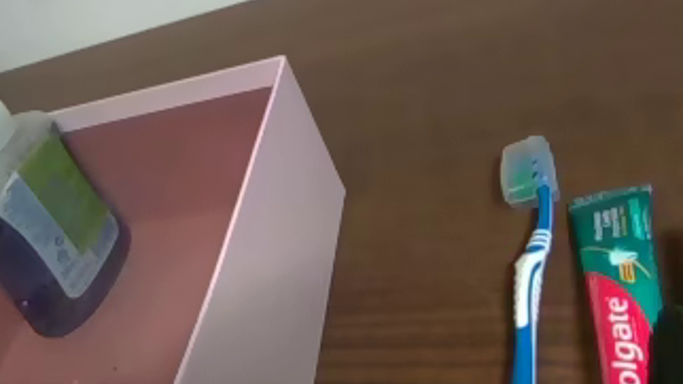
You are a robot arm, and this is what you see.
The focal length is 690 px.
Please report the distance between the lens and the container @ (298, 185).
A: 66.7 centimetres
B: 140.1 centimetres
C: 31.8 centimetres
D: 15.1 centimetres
C
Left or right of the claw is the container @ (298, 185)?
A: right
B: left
A
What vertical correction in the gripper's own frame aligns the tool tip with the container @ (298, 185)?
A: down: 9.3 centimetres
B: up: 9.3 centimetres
A
